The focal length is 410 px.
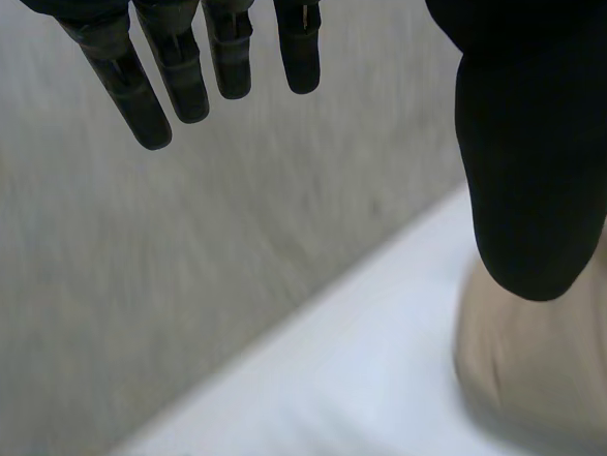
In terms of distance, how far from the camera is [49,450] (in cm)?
53.0

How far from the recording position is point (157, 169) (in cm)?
59.5

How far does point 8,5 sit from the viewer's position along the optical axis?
20.96 inches

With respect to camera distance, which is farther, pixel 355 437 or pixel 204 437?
pixel 204 437

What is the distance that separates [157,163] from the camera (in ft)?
1.954

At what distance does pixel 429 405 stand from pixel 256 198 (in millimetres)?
418

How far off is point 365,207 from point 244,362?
333 millimetres

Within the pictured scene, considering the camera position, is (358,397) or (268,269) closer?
(358,397)

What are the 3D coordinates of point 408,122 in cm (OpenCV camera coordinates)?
(20.2, -20.2, 77.3)

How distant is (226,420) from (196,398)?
0.125m

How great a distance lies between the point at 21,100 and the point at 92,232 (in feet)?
0.633

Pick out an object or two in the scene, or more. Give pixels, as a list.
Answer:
- tan garment [555,359]

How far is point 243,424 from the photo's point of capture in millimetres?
439

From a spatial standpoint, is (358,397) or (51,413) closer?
(358,397)

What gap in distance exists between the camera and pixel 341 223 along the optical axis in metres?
0.709

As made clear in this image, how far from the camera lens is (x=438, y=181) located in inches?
31.28

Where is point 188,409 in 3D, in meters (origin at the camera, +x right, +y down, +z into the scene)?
(-0.156, 0.248, 0.553)

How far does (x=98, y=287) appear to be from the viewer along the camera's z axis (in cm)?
55.9
